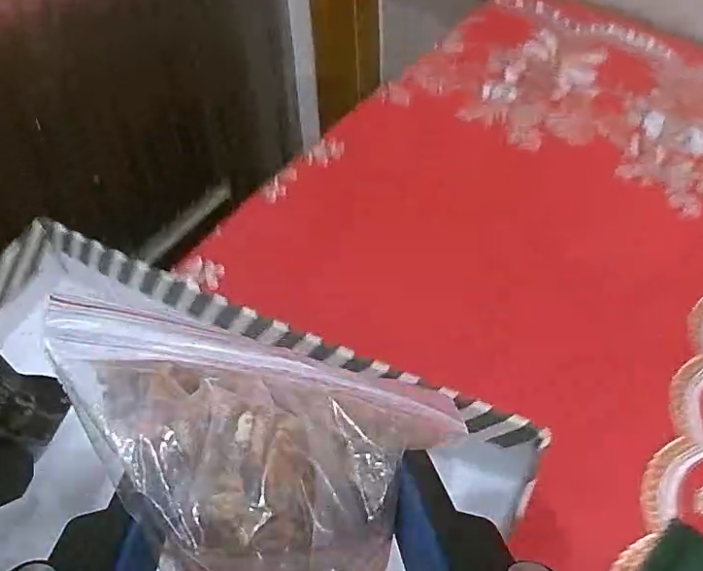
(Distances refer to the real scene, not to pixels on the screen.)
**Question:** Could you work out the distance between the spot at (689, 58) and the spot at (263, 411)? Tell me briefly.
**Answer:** 499 millimetres or so.

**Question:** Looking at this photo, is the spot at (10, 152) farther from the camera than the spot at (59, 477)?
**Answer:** Yes

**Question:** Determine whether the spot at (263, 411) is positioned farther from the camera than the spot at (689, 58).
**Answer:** No

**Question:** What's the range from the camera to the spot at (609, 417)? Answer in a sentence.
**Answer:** It's roughly 221 millimetres from the lens.

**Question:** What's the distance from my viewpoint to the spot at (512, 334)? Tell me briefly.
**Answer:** Maybe 248 millimetres.

